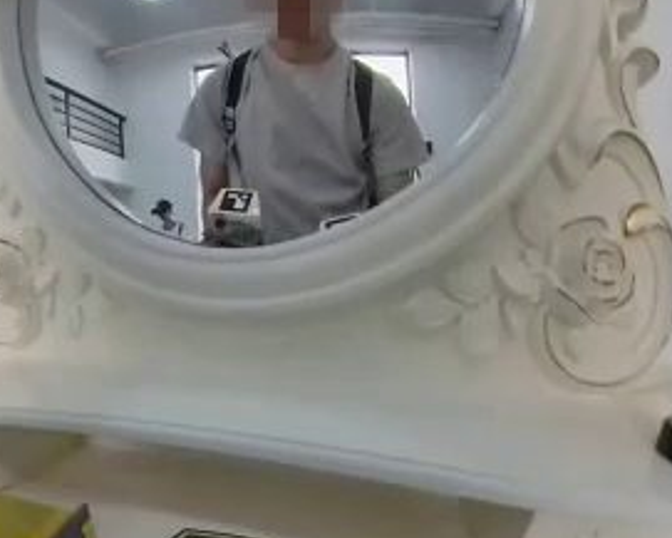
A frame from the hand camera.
Operator: I need to know which of the point at <281, 373> and the point at <192, 392> is farther from the camera. Use a full sentence.
Robot: Checking the point at <281, 373> against the point at <192, 392>, the farther from the camera turns out to be the point at <281, 373>.
Operator: How far from the camera would you say the point at <343, 378> is? Use a full sentence.
Robot: Relative to the camera, the point at <343, 378> sits at a depth of 28 cm.
Operator: what depth is the point at <487, 427> at
Use a full sentence.
Robot: The point at <487, 427> lies at roughly 22 cm from the camera.
Operator: Where along the depth axis is the point at <63, 167>, counting from the camera? Use a full sentence.
Robot: Along the camera's viewing axis, the point at <63, 167> is 29 cm out.
Operator: Estimate how far the point at <400, 266> lies from the point at <487, 427> in the physical scene. Use a full sentence.
Robot: distance from the point at <487, 427> to the point at <400, 266> is roughly 12 cm
